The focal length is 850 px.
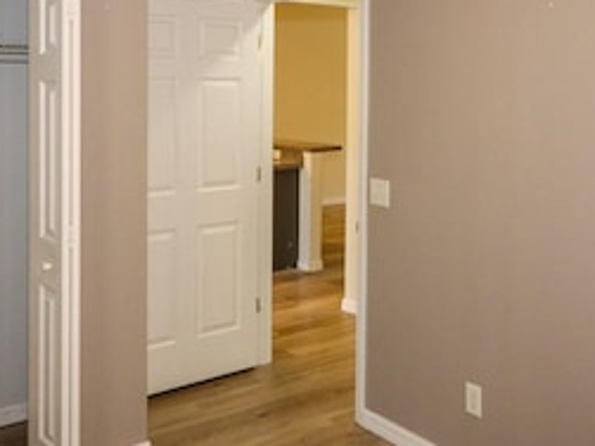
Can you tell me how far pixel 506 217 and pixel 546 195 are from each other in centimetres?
22

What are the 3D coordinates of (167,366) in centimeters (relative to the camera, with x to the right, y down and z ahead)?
(-70, 78, 466)

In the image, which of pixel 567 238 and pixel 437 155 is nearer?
pixel 567 238

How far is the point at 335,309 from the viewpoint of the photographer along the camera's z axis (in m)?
6.37

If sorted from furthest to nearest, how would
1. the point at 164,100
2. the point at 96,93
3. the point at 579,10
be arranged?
the point at 164,100, the point at 96,93, the point at 579,10

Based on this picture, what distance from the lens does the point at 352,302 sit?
6.28m

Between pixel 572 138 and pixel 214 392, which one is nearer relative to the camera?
pixel 572 138

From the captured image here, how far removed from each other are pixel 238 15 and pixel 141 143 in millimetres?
1322

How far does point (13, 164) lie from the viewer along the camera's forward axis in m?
4.14

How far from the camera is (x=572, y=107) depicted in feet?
9.94

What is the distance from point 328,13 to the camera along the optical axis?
33.5ft

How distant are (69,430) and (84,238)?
81 centimetres

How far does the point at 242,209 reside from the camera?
4908mm

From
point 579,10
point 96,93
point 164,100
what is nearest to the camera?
point 579,10

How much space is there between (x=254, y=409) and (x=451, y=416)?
3.90 feet

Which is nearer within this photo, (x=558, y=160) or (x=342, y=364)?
(x=558, y=160)

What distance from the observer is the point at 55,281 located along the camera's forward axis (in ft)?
10.7

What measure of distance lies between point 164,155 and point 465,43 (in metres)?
1.79

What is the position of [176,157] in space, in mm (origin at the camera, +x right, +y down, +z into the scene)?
(-633, -339, 4597)

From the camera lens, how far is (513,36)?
326cm

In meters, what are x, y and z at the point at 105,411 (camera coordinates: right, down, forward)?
(-0.83, 0.82, 3.71)

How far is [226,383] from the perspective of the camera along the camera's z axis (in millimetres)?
4860

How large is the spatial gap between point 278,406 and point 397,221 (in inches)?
49.3
